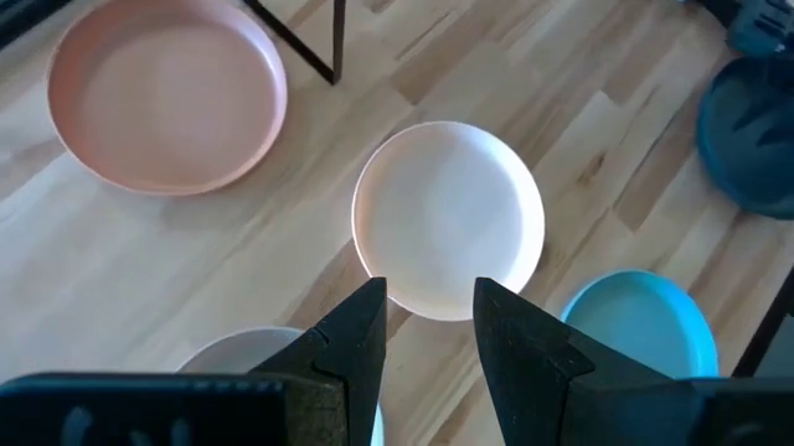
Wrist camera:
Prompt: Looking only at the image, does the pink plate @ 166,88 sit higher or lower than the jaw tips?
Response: Higher.

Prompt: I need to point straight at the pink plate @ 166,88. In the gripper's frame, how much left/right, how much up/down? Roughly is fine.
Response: 9 in to the left; 2 in up.

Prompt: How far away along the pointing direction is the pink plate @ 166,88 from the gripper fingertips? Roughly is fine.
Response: 11 in.

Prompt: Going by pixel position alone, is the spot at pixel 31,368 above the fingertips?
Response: No.

